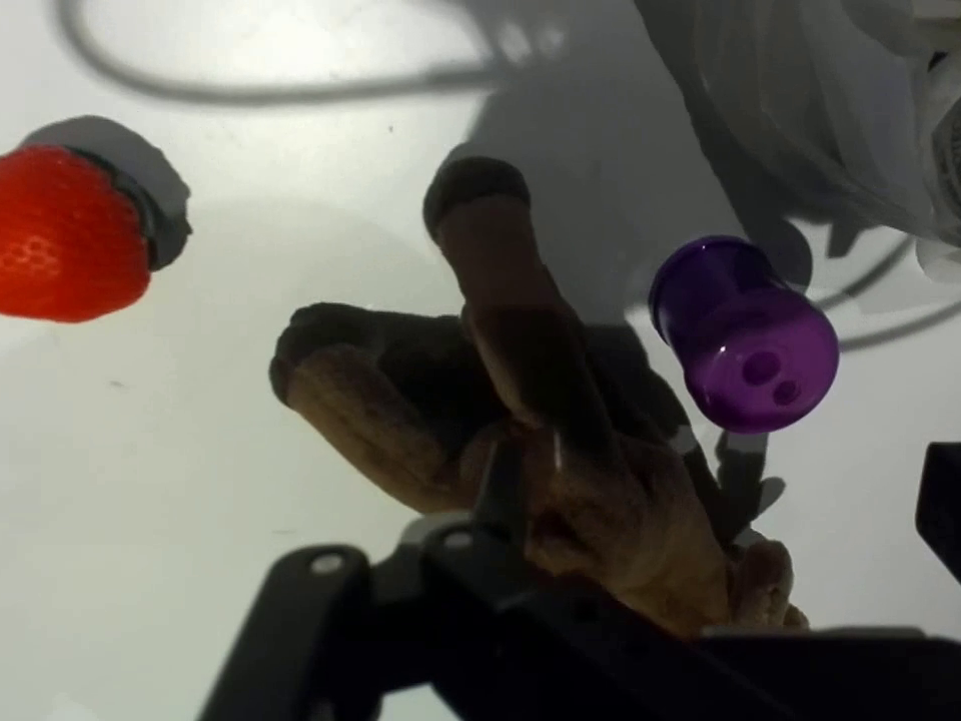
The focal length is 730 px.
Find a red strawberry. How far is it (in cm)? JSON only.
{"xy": [45, 234], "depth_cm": 17.6}
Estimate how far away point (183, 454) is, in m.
0.258
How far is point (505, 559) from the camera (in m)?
0.111
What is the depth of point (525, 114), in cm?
21.8
